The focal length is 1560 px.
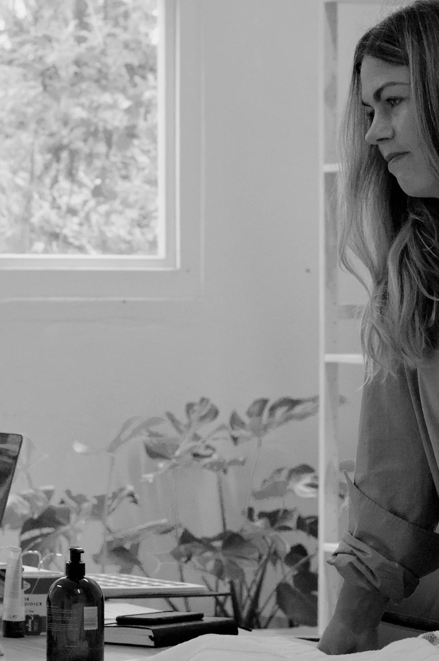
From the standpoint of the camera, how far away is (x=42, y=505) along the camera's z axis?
454 centimetres

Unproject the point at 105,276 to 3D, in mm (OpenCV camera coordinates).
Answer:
(-355, -167, 4833)

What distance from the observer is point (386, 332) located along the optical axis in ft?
6.65

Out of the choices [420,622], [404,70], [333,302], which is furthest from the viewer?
[333,302]

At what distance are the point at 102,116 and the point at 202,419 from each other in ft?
3.33

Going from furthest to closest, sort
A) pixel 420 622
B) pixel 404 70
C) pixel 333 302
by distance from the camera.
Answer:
pixel 333 302
pixel 420 622
pixel 404 70

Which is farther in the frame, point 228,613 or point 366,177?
point 228,613

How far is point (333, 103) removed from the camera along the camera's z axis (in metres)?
4.23

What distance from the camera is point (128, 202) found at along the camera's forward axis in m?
4.95

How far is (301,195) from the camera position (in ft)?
16.4

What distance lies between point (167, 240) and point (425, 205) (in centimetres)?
294

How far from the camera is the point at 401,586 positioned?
205 centimetres

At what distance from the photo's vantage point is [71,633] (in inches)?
82.0

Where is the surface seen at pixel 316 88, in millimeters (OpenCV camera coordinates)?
(313, -781, 5015)

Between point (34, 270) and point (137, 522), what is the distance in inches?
32.9

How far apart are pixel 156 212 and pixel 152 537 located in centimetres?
103

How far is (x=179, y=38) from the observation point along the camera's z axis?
16.0 feet

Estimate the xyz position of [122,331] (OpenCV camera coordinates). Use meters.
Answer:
(-0.30, 0.00, 4.82)

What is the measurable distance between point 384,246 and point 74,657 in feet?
2.25

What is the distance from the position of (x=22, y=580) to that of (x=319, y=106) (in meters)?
2.22

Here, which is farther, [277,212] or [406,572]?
[277,212]

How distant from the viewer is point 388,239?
2.10 metres

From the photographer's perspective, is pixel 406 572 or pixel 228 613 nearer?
pixel 406 572
